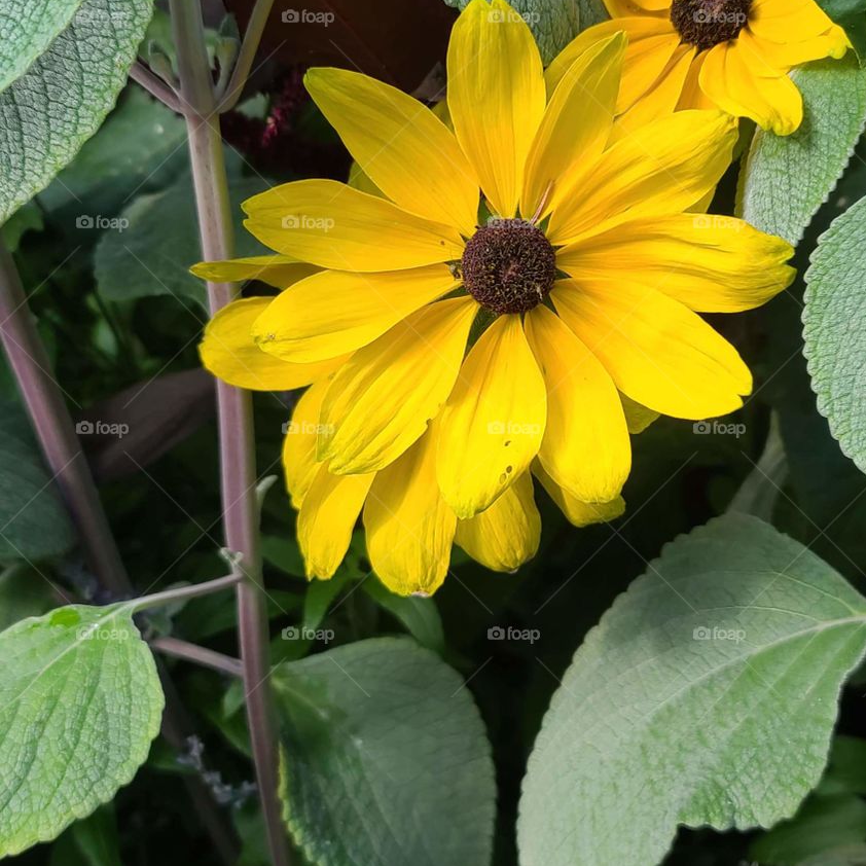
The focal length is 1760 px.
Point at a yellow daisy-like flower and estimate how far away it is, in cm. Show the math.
Pixel: (496, 293)
Endpoints: (301, 541), (670, 114)
Apparent span = sqrt((670 - 301)**2 + (541 - 114)**2) = 564 px
Real span ~ 9.6 cm
Distance from the camera = focal length * real span / apparent span = 1760 * 9.6 / 564 = 30.0 cm
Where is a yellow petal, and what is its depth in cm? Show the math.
Pixel: (690, 260)
Endpoints: (566, 250), (792, 271)
Apparent span = sqrt((792 - 566)**2 + (271 - 250)**2) = 227 px
Real span ~ 3.8 cm
Distance from the camera = focal length * real span / apparent span = 1760 * 3.8 / 227 = 29.5 cm
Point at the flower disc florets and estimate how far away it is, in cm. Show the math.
Pixel: (508, 265)
Endpoints: (500, 217), (516, 312)
Apparent span = sqrt((516 - 500)**2 + (312 - 217)**2) = 96 px
Real span ~ 1.6 cm
Distance from the camera = focal length * real span / apparent span = 1760 * 1.6 / 96 = 29.3 cm
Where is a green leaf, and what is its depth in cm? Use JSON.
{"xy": [692, 702], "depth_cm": 32.4}
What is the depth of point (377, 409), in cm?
29.6
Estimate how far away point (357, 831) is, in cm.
34.7
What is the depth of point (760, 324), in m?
0.39
